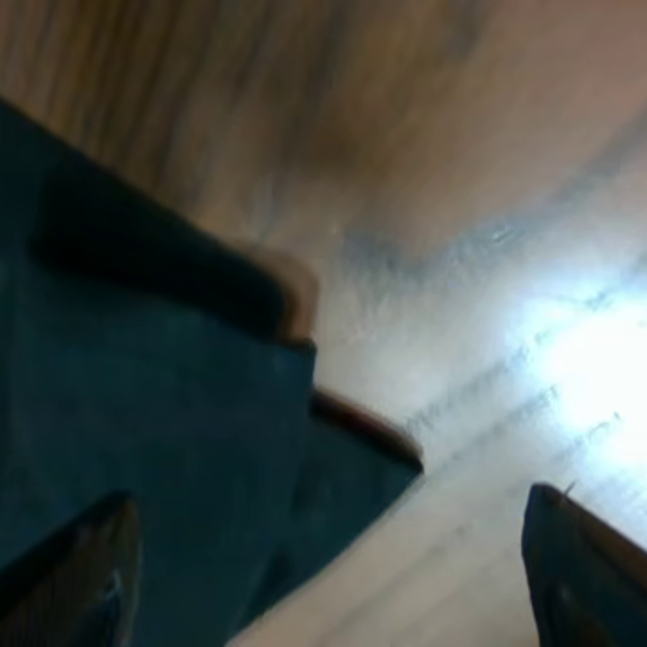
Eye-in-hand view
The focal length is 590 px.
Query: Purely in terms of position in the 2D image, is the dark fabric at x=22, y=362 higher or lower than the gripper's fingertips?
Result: In the 2D image, the dark fabric at x=22, y=362 appears higher than the gripper's fingertips.
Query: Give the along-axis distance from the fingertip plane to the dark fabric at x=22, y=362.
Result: The dark fabric at x=22, y=362: 0.065 m.
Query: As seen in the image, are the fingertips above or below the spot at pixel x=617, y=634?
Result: The fingertips appear above the spot at pixel x=617, y=634 in the image.
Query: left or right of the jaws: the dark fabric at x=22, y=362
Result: Easy: left.
